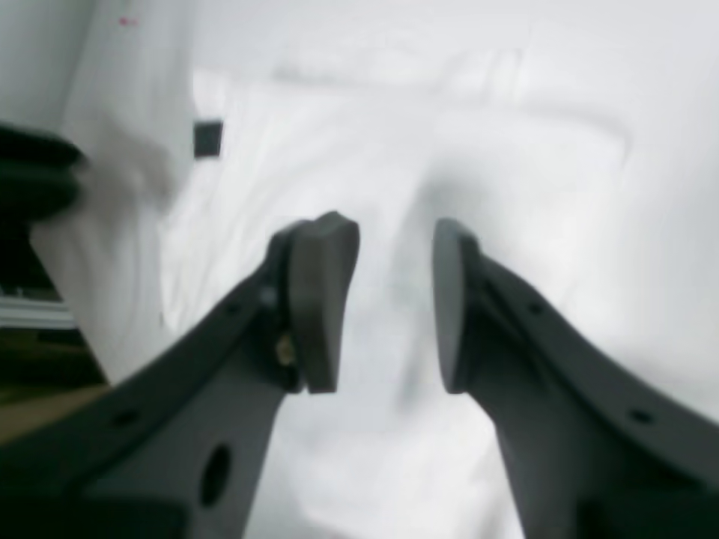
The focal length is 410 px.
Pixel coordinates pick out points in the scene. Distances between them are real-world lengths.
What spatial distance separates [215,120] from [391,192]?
211 millimetres

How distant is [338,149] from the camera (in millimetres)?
260

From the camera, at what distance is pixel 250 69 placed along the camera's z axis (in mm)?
340

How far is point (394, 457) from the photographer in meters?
0.200

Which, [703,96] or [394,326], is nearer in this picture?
[703,96]

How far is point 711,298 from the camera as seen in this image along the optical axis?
13.1cm

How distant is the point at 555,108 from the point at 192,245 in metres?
0.288

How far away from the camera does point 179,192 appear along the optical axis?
380mm

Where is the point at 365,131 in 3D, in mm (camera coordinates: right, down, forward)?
(4, -83, 247)

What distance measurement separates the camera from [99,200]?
0.502 metres

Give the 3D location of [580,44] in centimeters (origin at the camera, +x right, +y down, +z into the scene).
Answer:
(9.7, -9.8, 17.2)

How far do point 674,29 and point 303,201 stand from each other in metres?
0.206

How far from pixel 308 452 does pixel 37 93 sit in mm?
768

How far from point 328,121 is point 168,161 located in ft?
0.685

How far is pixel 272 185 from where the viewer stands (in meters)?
0.295

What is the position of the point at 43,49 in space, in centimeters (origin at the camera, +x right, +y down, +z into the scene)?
(-49.0, -34.3, 66.4)

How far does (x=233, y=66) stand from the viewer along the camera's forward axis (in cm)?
35.8

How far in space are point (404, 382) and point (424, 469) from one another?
0.132 feet

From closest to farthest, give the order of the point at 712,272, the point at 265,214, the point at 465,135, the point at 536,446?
the point at 536,446 < the point at 712,272 < the point at 465,135 < the point at 265,214

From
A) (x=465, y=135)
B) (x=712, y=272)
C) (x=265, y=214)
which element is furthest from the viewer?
(x=265, y=214)

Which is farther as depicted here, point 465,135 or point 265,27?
point 265,27

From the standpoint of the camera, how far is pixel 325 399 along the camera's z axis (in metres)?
0.235
